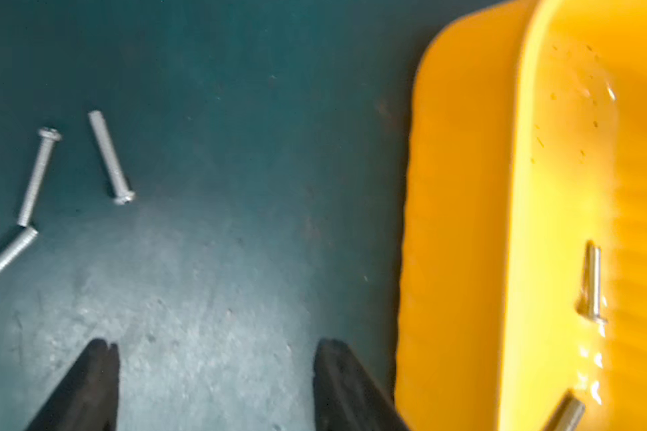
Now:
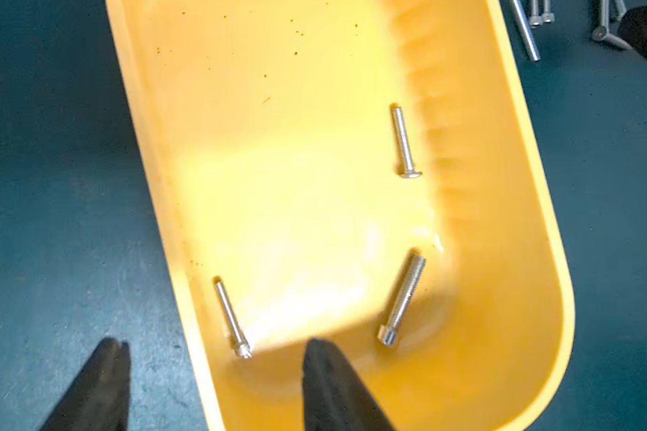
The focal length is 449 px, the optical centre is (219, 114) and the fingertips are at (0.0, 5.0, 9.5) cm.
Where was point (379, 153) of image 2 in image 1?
[566, 284]
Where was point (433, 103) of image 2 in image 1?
[634, 257]
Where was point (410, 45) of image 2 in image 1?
[624, 192]
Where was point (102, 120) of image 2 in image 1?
[352, 165]
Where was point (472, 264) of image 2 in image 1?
[629, 427]
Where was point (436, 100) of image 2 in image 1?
[641, 255]
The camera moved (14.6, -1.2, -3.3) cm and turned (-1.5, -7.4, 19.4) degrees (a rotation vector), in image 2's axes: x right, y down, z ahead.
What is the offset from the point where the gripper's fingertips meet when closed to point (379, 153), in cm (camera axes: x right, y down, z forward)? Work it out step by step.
In image 1: (566, 284)
Lens distortion: small
Without the rotation = (566, 284) rotated by (1.5, 7.4, -19.4) degrees = (708, 142)
Parallax in x = 708 - 379 = 329 px
Pixels from centre = 708 - 219 = 489 px
Depth = (focal length · move right - pixels from centre · move ahead) / parallax = (449 · 14.6 - 489 · (-3.3)) / 329 = (6555.4 - (-1613.7)) / 329 = 8169.1 / 329 = 24.8 cm
Right of the camera ≈ 8.8 cm
Down from the camera ≈ 2.0 cm
Offset = (right, down, depth) - fingertips = (8.8, 2.0, 24.8) - (0.0, 5.0, 9.5) = (8.8, -3.0, 15.3) cm
Between the fingers? no
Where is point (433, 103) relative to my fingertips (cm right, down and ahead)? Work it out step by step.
In image 1: (634, 257)
Lens distortion: small
Without the rotation = (634, 257) rotated by (1.5, 7.4, -19.4) degrees = (781, 87)
Parallax in x = 781 - 433 = 348 px
Pixels from centre = 781 - 219 = 562 px
Depth = (focal length · move right - pixels from centre · move ahead) / parallax = (449 · 14.6 - 562 · (-3.3)) / 348 = (6555.4 - (-1854.6)) / 348 = 8410 / 348 = 24.2 cm
Right of the camera = (x - centre x) · depth / focal length = (433 - 219) · 24.2 / 449 = 11.5 cm
Down from the camera = (y - centre y) · depth / focal length = (103 - 114) · 24.2 / 449 = -0.6 cm
Offset = (right, down, depth) - fingertips = (11.5, -0.6, 24.2) - (0.0, 5.0, 9.5) = (11.5, -5.6, 14.7) cm
Between the fingers? no
